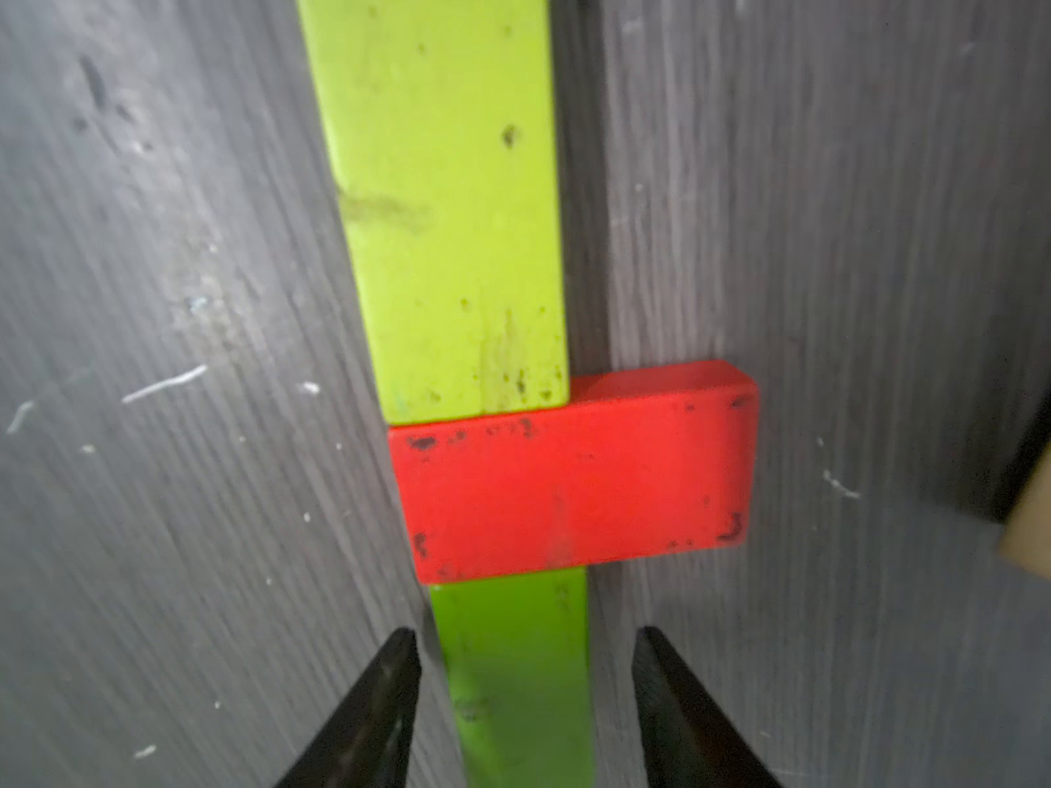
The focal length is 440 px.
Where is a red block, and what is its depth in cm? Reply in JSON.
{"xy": [574, 478], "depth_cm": 7.6}
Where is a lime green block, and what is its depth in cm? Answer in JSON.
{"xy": [452, 205], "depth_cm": 6.2}
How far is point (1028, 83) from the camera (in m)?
0.074
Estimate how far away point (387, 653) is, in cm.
8.3
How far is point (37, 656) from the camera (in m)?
0.097
